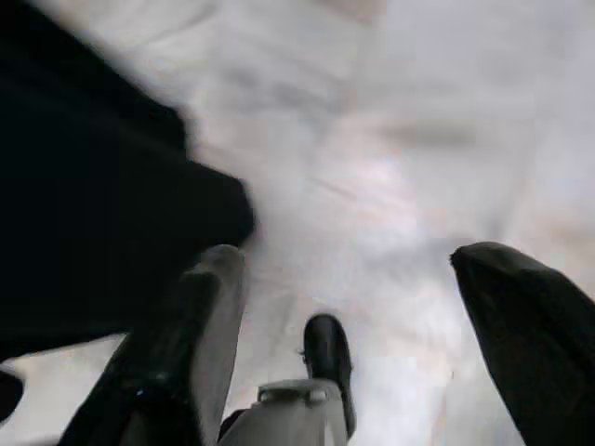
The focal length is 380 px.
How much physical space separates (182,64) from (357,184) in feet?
1.527

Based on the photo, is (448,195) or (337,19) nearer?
(448,195)

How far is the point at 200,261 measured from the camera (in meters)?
0.083

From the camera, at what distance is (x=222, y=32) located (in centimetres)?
79.1

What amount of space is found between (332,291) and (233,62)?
505 mm

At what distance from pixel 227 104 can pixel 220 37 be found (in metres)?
0.156

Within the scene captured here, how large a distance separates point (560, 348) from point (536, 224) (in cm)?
62.9

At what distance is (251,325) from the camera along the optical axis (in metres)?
0.636

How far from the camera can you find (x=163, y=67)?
0.798m

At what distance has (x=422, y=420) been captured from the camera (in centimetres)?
57.2

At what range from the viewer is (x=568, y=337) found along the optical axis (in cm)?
6.2

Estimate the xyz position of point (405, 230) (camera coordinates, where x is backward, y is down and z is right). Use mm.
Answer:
(-607, 23, 174)

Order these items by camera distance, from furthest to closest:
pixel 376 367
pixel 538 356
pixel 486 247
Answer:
pixel 376 367
pixel 486 247
pixel 538 356

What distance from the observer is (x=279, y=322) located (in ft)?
2.052

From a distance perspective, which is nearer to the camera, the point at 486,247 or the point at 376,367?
the point at 486,247

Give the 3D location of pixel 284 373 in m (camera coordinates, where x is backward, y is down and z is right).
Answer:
(-0.609, 0.254, -0.021)

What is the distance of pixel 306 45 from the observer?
748 mm

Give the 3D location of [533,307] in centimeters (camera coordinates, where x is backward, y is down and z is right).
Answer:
(-6.9, 1.7, 4.3)

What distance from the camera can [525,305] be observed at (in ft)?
0.234

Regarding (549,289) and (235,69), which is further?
(235,69)

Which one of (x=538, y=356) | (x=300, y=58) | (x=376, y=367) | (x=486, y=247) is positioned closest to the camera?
(x=538, y=356)

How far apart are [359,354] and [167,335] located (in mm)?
586

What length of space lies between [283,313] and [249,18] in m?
0.606
